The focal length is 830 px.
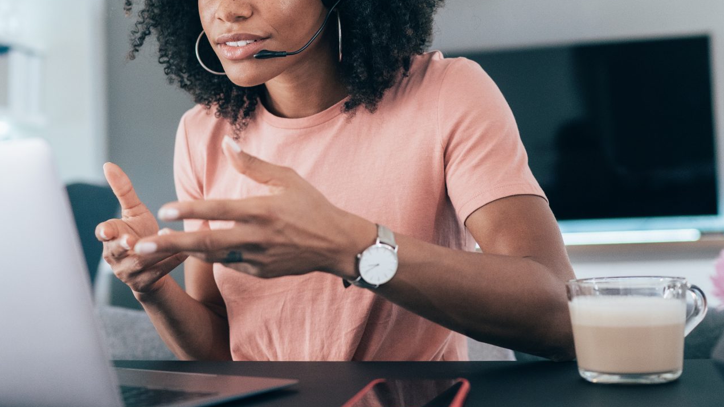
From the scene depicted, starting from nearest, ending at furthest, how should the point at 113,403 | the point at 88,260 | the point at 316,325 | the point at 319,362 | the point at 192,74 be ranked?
the point at 113,403, the point at 319,362, the point at 316,325, the point at 192,74, the point at 88,260

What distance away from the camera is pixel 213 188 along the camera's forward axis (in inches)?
48.0

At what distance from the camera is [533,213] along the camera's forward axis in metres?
0.97

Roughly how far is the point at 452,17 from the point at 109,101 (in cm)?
173

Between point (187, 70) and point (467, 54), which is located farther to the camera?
point (467, 54)

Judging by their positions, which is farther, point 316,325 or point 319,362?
point 316,325

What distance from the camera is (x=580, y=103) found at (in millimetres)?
3639

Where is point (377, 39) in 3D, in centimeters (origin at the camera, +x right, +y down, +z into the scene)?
(2, -23, 115)

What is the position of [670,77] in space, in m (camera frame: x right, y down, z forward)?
(1.29, -0.53, 3.55)

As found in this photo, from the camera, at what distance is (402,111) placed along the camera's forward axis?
1.12 metres

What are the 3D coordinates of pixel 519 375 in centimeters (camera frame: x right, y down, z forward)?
(13, 15, 73)

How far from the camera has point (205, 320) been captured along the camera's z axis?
1.14 meters

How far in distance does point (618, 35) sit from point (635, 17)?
102 mm

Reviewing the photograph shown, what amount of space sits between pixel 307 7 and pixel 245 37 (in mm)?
104

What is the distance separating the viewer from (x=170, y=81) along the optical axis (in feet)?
4.49

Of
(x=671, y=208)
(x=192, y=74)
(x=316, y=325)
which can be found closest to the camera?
(x=316, y=325)

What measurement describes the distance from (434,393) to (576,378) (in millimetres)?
155

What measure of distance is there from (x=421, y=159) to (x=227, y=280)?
308mm

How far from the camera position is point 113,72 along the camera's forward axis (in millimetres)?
4061

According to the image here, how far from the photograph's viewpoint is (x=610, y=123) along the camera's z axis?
362cm

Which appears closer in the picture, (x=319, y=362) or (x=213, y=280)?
(x=319, y=362)

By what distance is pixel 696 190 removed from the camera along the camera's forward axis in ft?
11.7
